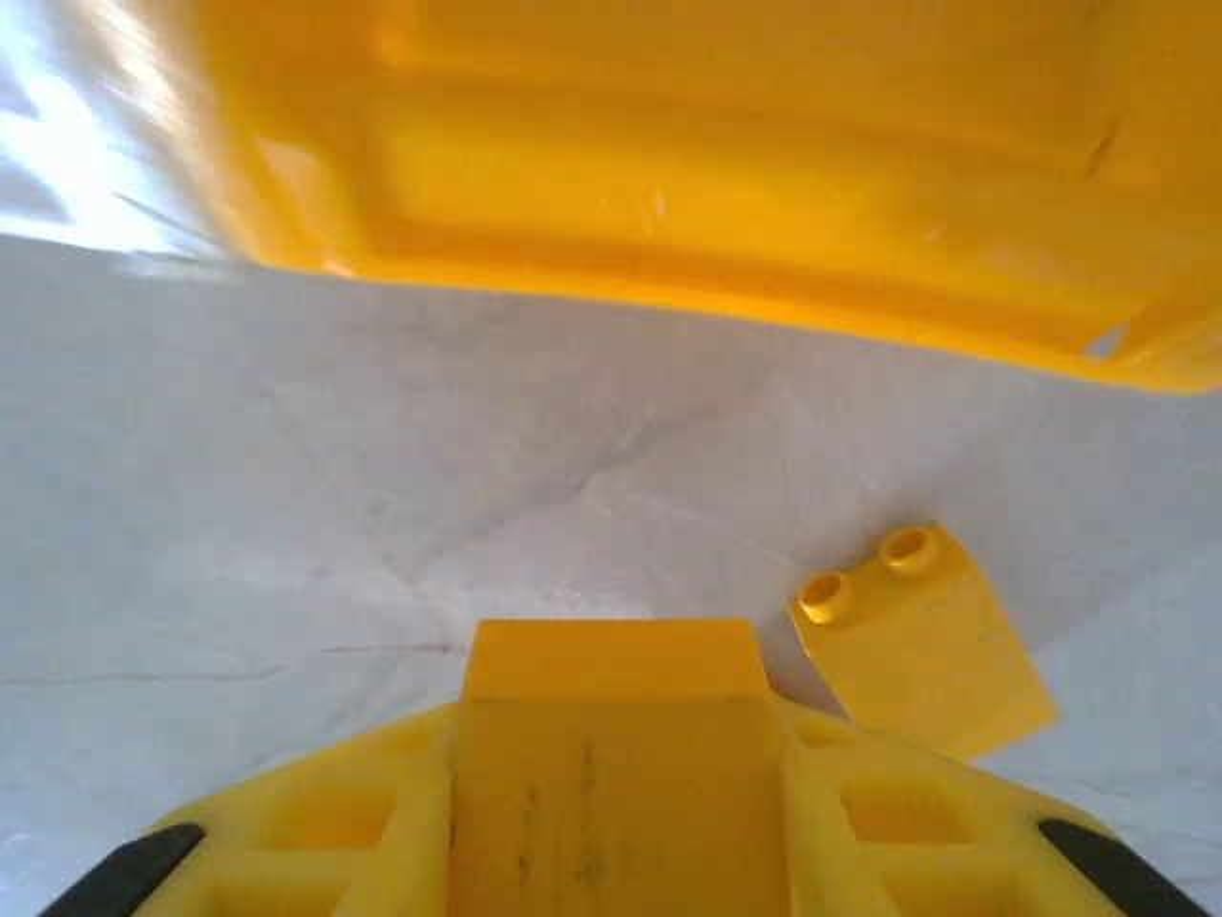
1. Would a ruler show the yellow lego at (x=909, y=639) as wider than 2 centimeters?
(A) Yes
(B) No
(A) Yes
2. Compute the depth of the yellow container at (x=663, y=191) in camera coordinates.
(A) 4 centimeters
(B) 8 centimeters
(C) 2 centimeters
(B) 8 centimeters
3. What's the z-distance of the yellow lego at (x=909, y=639) from the camera?
(A) 13 centimeters
(B) 24 centimeters
(A) 13 centimeters
